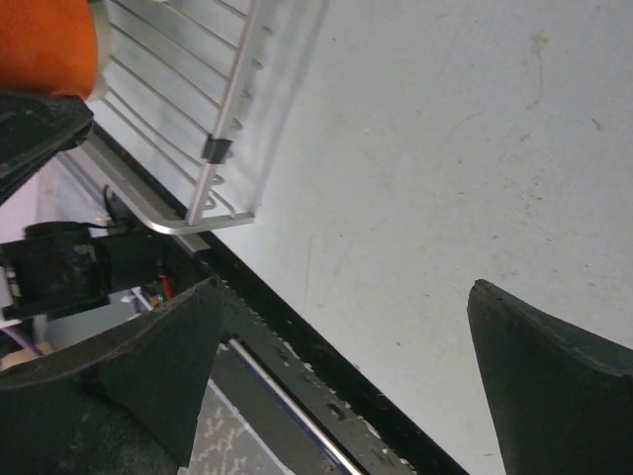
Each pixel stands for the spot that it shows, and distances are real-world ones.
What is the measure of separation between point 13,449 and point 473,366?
276 mm

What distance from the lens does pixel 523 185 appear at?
24.6 cm

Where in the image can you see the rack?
(225,89)

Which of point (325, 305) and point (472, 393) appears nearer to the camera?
point (472, 393)

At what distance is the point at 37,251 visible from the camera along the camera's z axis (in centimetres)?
39.4

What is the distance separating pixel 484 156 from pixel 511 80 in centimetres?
4.6

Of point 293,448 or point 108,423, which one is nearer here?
point 108,423

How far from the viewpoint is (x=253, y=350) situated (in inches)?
16.94

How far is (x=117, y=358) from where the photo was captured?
84 millimetres

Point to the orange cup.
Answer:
(6, 41)

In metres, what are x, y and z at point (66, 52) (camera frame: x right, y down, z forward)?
(-0.147, -0.109, 0.261)

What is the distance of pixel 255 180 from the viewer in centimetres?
39.1

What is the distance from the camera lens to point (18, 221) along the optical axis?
71.4 cm

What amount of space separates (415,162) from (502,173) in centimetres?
5.9

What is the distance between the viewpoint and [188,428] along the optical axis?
119 millimetres

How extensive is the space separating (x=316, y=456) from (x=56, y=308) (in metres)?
0.27

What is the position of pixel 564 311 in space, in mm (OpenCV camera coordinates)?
(148, 44, 242)

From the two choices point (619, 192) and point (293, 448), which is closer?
point (619, 192)

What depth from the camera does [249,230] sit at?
40.7cm
